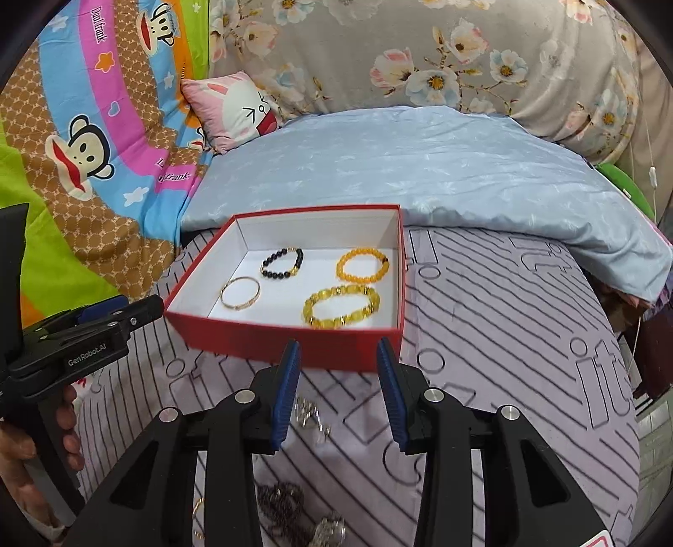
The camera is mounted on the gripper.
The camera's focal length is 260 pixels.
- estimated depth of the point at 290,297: 301 millimetres
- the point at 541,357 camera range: 188 millimetres
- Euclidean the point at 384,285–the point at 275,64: 1076 millimetres
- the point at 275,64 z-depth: 812 millimetres
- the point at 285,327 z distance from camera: 185 millimetres
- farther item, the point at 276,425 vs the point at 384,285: the point at 384,285
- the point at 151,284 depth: 408 millimetres
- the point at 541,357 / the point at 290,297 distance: 284 millimetres
